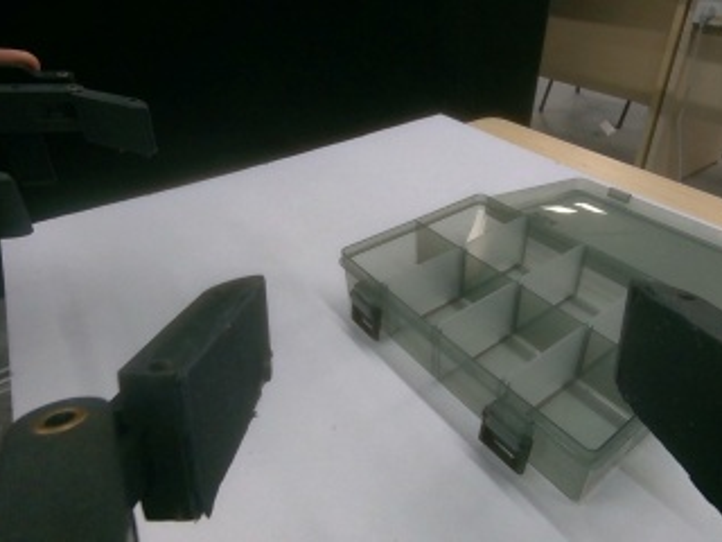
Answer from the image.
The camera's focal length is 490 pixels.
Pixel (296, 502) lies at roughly 23 centimetres from the camera.
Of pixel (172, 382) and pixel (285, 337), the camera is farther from pixel (285, 337).
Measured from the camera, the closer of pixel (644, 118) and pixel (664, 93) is pixel (664, 93).
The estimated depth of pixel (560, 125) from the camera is 230 centimetres.
